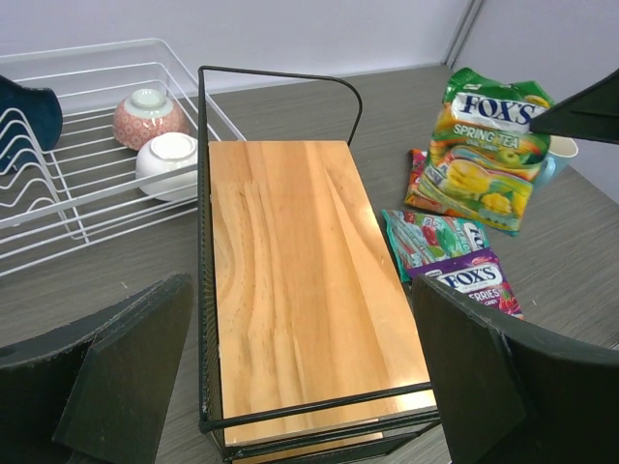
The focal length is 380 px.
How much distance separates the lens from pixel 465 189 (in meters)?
0.426

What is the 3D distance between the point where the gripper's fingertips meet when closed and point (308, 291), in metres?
0.150

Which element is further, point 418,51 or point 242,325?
point 418,51

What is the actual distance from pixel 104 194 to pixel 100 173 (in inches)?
6.46

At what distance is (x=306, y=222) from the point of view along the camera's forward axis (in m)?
0.341

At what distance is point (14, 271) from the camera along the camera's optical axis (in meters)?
0.434

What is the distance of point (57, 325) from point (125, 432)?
15.41 inches

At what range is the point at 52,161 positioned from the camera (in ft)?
1.760

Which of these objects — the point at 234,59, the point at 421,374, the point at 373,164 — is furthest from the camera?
the point at 234,59

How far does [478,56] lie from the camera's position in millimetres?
936

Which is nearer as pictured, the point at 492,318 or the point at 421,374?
the point at 492,318

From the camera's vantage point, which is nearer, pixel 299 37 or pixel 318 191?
pixel 318 191

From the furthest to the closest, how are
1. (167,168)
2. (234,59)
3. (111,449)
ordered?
(234,59) > (167,168) > (111,449)

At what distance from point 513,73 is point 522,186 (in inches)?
24.91

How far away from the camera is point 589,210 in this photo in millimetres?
693

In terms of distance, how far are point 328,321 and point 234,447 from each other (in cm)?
10.4

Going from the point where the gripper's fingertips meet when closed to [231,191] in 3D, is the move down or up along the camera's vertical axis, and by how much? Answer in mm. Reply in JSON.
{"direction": "up", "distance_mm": 57}

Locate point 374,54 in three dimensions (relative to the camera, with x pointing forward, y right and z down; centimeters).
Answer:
(88.2, 15.0, -41.9)

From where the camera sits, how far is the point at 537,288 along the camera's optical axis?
0.553 m

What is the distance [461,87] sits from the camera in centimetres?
39.2

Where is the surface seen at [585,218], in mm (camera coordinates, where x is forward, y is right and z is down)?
(675, 495, -27)

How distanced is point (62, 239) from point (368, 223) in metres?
0.384

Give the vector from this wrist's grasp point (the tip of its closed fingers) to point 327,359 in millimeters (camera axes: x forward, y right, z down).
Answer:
(116, 15, 69)

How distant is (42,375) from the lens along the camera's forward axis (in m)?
0.064

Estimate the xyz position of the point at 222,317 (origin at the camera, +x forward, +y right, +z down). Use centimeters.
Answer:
(27.3, -6.3, 6.0)

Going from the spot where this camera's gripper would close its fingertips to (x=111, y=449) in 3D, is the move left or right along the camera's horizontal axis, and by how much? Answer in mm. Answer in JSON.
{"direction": "left", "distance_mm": 43}

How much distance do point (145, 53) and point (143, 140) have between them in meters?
0.175
